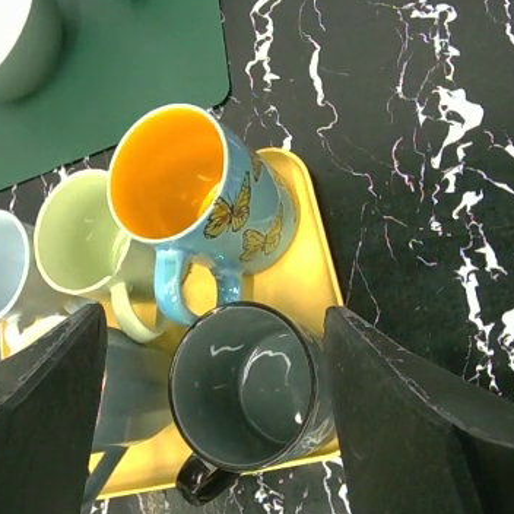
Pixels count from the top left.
Operator: Which half of the photo would you search to find the dark grey mug at x=135, y=415, right or left?
Robot: left
Operator: Should someone push the pale green mug at x=86, y=257 leftward, as the camera sees it, to bring it within the gripper's reach?
Robot: no
